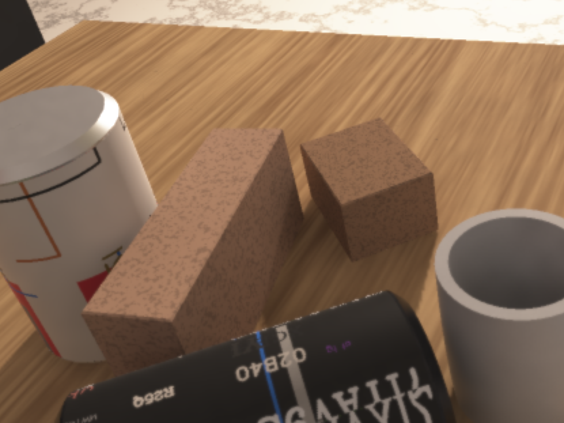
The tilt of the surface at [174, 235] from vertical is 90 deg.
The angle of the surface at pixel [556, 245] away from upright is 0 deg.
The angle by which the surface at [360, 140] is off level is 0 deg.
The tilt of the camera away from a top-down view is 54 deg.
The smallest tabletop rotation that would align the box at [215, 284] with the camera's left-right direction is 72 deg.
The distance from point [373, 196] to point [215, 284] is 4 inches.
